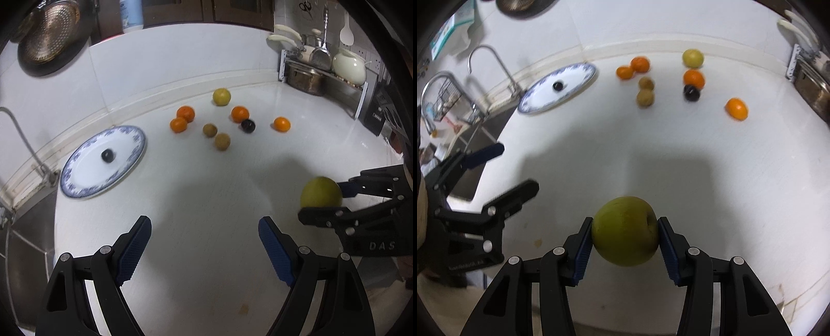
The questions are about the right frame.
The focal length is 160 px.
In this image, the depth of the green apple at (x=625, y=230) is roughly 3.5 inches.
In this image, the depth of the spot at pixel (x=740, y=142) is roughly 6.9 inches.
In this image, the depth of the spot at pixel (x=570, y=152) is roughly 8.4 inches.
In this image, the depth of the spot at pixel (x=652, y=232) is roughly 3.8 inches.
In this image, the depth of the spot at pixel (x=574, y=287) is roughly 5.2 inches.
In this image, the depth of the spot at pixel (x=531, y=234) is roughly 6.6 inches.
